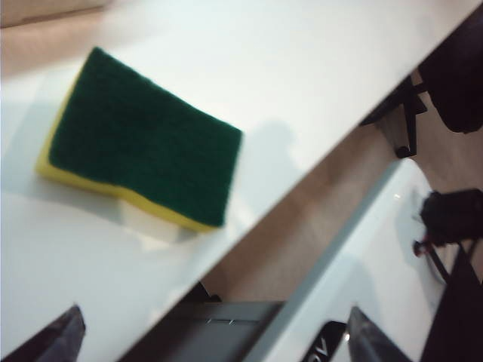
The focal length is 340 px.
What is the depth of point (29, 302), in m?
0.166
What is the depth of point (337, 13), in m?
0.396
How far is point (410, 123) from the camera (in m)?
1.890
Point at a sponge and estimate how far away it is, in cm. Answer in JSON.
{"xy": [139, 144], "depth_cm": 18.5}
